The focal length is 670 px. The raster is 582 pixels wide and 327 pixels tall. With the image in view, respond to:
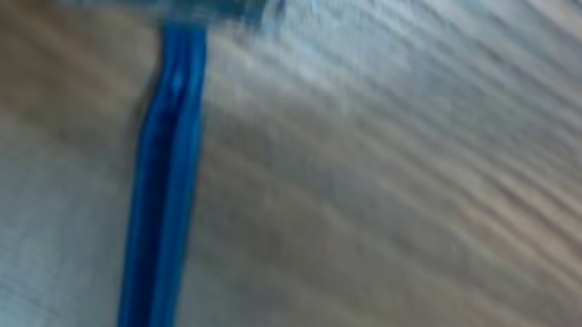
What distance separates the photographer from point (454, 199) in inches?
6.04

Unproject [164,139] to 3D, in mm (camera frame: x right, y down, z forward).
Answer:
(-26, -5, 134)

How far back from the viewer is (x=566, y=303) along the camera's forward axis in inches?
6.58

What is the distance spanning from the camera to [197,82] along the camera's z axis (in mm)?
133

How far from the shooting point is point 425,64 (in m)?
0.143

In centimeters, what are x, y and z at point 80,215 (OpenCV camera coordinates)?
(-4.6, 1.1, 13.9)

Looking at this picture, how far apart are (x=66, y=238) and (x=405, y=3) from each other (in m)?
0.086

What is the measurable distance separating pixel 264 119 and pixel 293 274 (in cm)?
3.7

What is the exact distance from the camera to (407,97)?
0.144 metres

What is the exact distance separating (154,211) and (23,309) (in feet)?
0.130

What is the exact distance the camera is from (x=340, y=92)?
5.56 inches

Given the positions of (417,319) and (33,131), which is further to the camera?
(417,319)

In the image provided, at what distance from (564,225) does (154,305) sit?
95 millimetres

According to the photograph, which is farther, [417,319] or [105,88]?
[417,319]

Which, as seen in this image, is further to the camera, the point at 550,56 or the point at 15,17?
the point at 550,56

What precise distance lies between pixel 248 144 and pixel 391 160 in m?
0.031

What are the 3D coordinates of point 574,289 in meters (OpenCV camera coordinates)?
(0.066, 0.030, 0.166)

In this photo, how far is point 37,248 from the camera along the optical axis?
13.9 centimetres

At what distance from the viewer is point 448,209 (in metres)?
0.154

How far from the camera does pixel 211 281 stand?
0.149 metres
